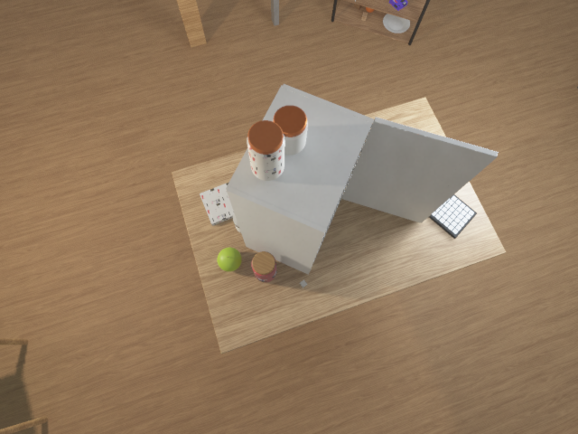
From where this photo was taken, how far away is the jar at [264, 267]? (Unit: m) -> About 1.18 meters.
Depth to the spot at [270, 265], please. (Unit: m) -> About 1.18 meters.
From the camera, how far is the spot at [512, 77]? (Unit: m) -> About 2.48 meters.
So which is further, the spot at [230, 136] or the spot at [133, 349]? -> The spot at [230, 136].
I'd like the distance from the camera to the spot at [209, 193]. (Unit: m) -> About 1.39 meters.
Where along the depth axis is the spot at [262, 162], counting from the camera? (Unit: m) -> About 0.78 meters.
Depth of the spot at [508, 193] from the viewer? (Unit: m) -> About 2.23 meters.
Straight-line distance, the spot at [512, 77] to the spot at [230, 136]? (Unit: m) -> About 1.81 meters.
